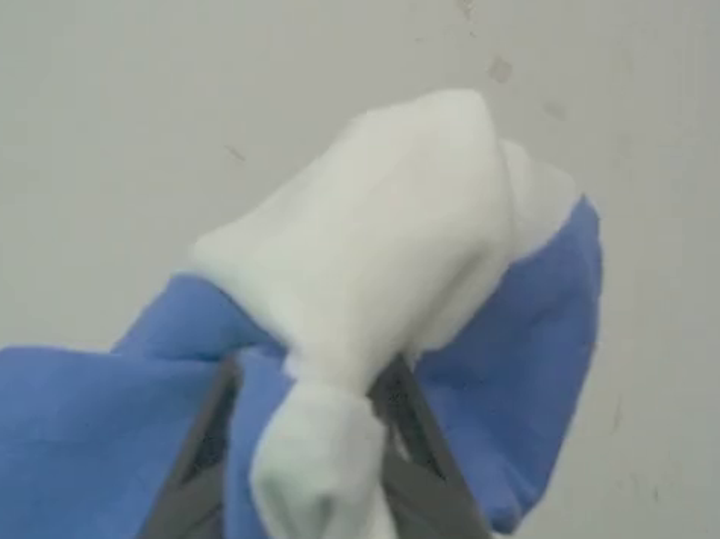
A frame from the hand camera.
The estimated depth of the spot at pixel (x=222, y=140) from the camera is 43.6 centimetres.
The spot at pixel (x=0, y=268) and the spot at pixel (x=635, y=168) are 40.1 centimetres apart.
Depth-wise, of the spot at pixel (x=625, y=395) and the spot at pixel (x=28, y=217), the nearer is the spot at pixel (x=28, y=217).
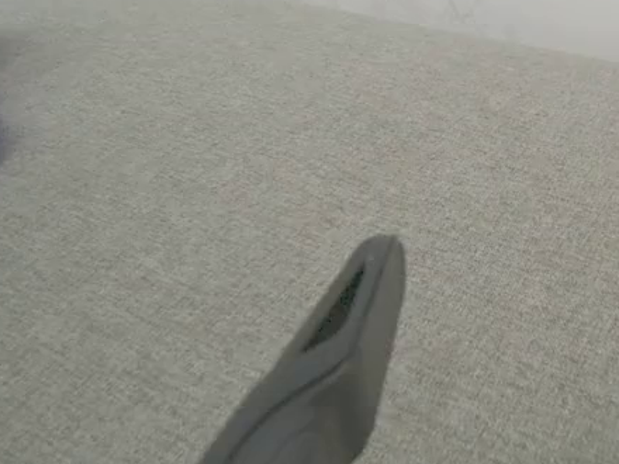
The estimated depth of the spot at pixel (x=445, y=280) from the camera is 20.4 centimetres.
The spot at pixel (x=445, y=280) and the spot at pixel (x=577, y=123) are 10.4 centimetres apart.
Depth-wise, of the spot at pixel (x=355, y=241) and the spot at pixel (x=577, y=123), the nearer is the spot at pixel (x=355, y=241).
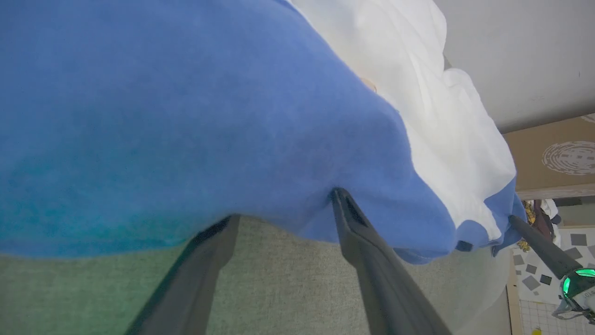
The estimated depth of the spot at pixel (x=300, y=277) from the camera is 12.9 centimetres.
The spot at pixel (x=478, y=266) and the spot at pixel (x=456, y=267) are 8.5 centimetres apart.
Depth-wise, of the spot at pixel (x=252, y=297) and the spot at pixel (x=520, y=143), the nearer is the spot at pixel (x=252, y=297).
